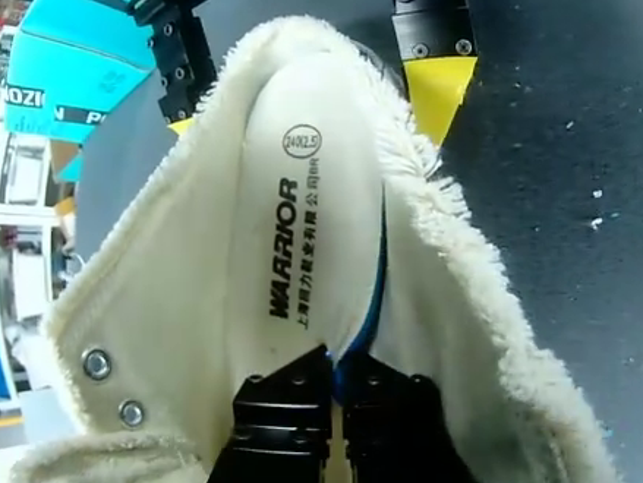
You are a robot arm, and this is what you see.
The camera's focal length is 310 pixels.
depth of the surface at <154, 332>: 7.8 centimeters
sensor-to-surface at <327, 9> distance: 13.1 centimeters
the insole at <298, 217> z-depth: 10.5 centimeters
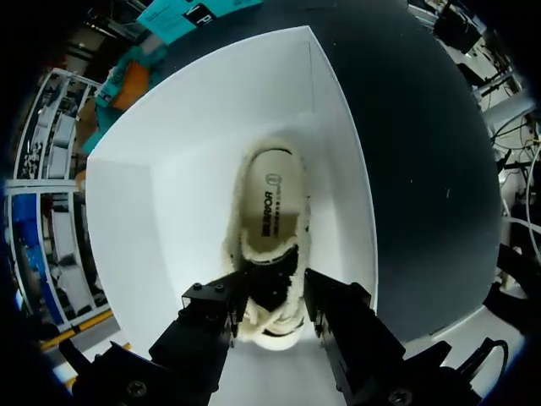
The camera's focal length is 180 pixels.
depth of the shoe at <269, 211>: 19.4 centimeters
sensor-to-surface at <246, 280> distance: 10.7 centimeters
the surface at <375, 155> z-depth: 19.1 centimeters
